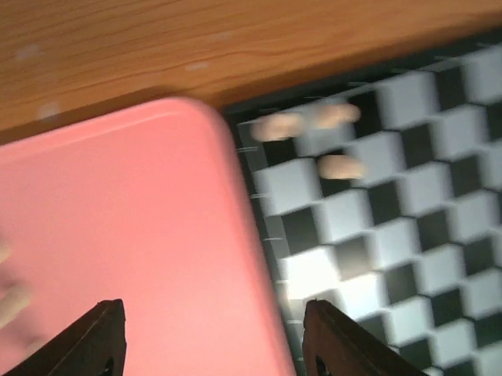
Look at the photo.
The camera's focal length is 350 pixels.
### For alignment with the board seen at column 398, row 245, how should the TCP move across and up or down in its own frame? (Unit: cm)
The gripper should go 13.2 cm right and 6.6 cm down.

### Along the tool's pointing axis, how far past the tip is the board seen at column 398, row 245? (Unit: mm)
Around 141 mm forward.

